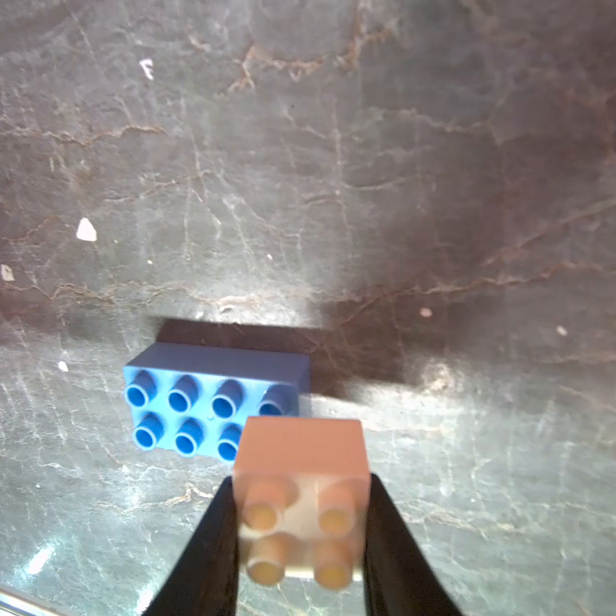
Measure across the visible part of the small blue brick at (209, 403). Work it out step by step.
Actual size ≈ 6.1 cm
Edges: (125, 396), (300, 411)
Apparent size = √((300 - 125)² + (411 - 396)²) = 176 px
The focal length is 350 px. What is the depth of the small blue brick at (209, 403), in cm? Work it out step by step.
Distance from the camera = focal length × actual size / apparent size = 350 × 6.1 / 176 = 12.1 cm
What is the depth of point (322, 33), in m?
0.09
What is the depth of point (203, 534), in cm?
7.2
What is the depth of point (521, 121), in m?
0.09
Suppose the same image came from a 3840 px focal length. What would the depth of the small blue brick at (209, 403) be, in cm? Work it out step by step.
Distance from the camera = focal length × actual size / apparent size = 3840 × 6.1 / 176 = 133.1 cm
